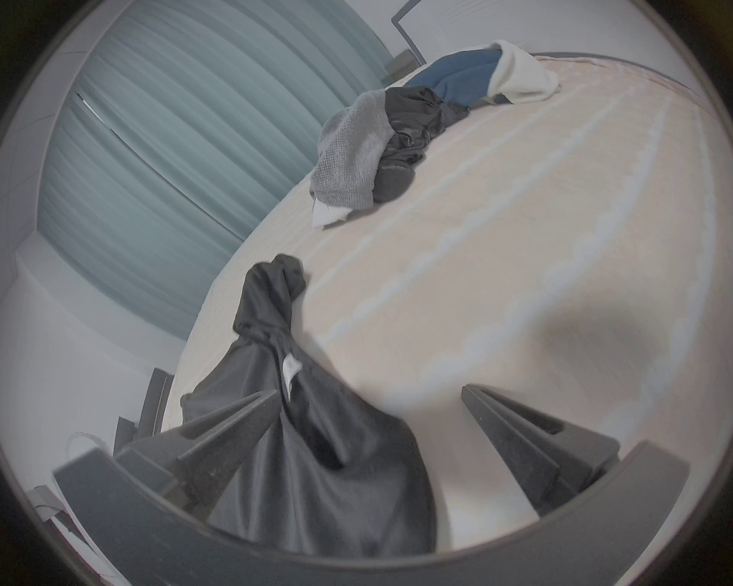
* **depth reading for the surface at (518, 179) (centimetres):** 12.7
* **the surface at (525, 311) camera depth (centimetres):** 8.7
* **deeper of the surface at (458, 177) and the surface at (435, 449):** surface at (458, 177)
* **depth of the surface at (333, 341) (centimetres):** 16.0
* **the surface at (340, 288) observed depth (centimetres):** 19.2
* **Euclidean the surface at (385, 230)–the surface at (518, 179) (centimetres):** 13.5
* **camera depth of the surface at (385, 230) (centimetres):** 19.9
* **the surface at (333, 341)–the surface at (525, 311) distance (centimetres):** 13.6
